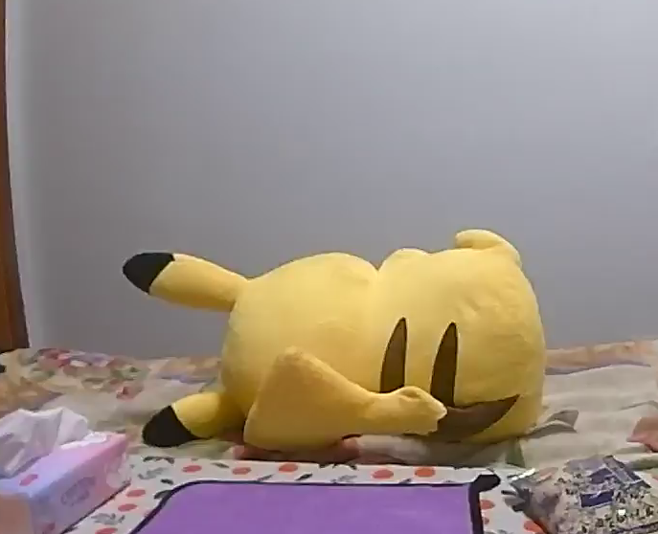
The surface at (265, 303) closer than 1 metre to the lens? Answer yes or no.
Yes

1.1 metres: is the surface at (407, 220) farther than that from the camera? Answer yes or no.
Yes

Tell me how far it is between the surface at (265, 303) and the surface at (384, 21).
1.20 metres

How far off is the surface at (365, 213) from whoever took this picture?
1.84 metres

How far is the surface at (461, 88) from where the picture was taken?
1.75 metres

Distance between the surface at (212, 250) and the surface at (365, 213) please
0.44 metres

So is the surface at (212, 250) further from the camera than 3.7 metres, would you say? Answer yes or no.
No

